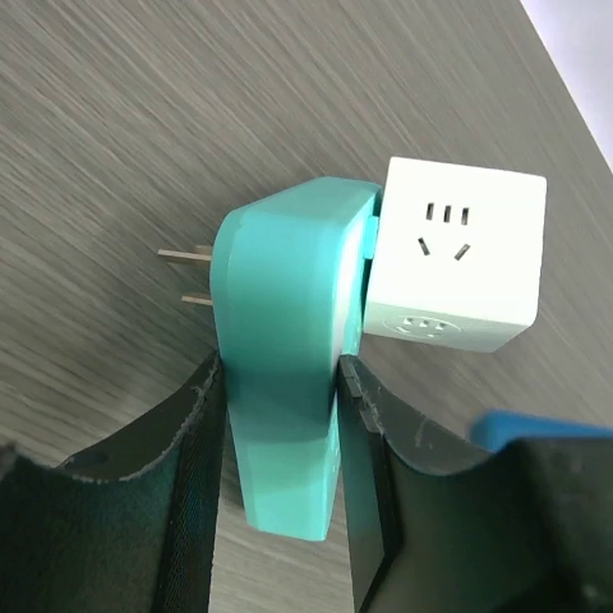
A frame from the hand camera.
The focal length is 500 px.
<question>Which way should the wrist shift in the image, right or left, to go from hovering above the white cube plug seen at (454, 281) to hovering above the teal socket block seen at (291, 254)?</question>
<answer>Left.</answer>
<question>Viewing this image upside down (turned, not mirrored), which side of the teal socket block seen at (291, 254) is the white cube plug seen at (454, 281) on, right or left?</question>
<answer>Left.</answer>
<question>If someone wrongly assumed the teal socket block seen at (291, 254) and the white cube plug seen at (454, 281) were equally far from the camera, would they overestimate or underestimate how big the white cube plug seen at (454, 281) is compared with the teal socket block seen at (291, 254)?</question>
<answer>Underestimate.</answer>
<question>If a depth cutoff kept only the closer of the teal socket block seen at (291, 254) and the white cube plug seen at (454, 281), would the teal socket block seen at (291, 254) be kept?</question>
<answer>Yes.</answer>
